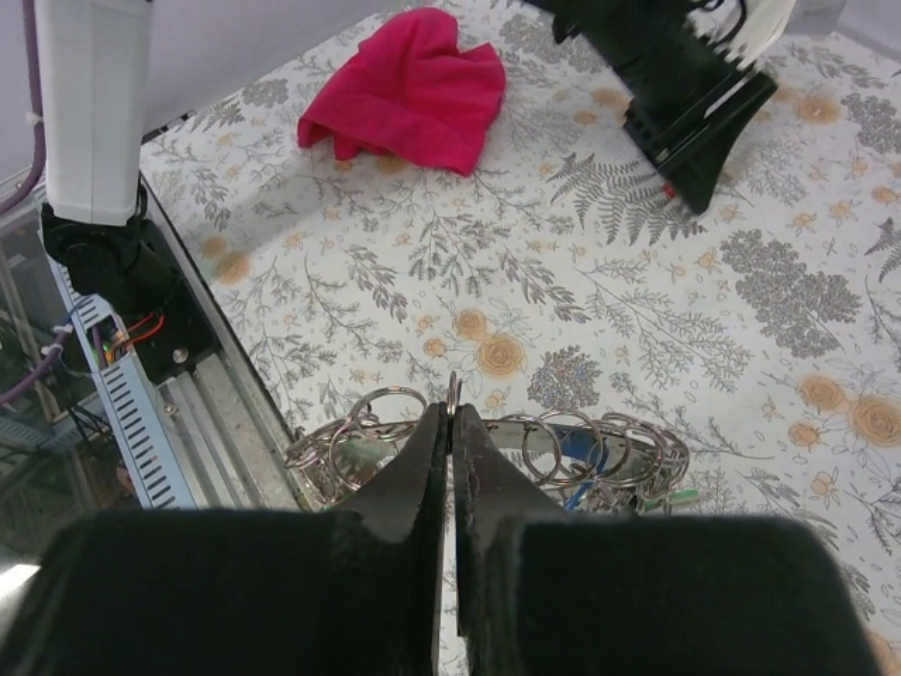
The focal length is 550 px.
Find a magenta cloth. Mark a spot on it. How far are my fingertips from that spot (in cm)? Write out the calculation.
Where the fingertips would meet: pixel (452, 413), depth ≈ 14.9 cm
Magenta cloth: pixel (414, 97), depth ≈ 57.9 cm
Ahead = object depth − fingertip depth = 57.9 − 14.9 = 43.0 cm
Right of the fingertips ≈ -4.2 cm
Down from the fingertips ≈ -27.8 cm
Straight-line distance = √(ahead² + right² + down²) = √(43.0² + (-4.2)² + (-27.8)²) = 51.4 cm
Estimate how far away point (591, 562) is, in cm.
3.2
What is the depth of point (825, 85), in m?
0.558
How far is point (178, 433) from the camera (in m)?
0.481
